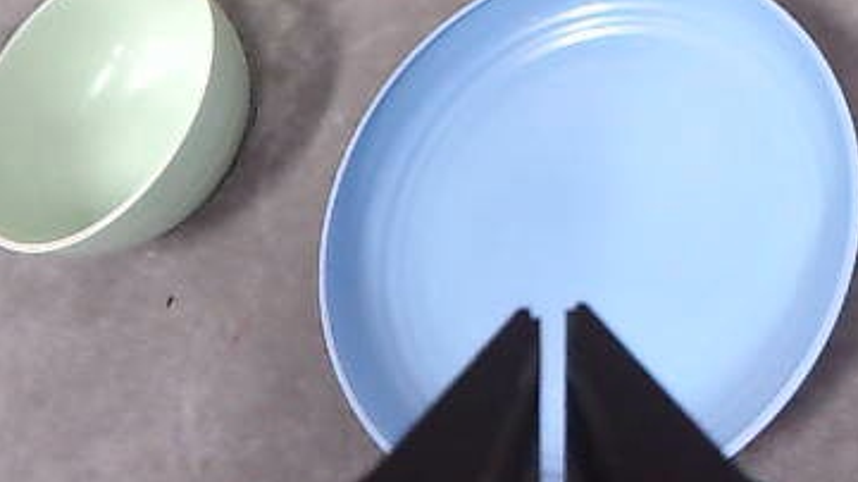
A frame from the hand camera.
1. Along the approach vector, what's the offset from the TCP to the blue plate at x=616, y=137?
257mm
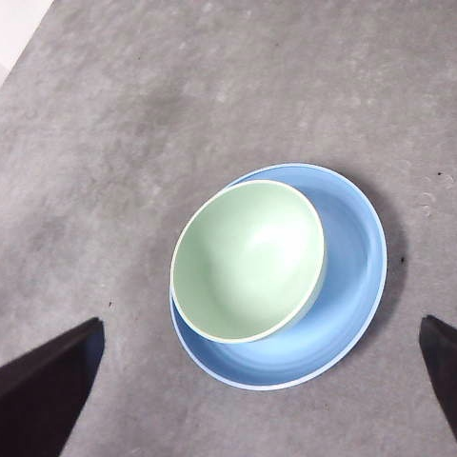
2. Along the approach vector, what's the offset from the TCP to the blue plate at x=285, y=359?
174mm
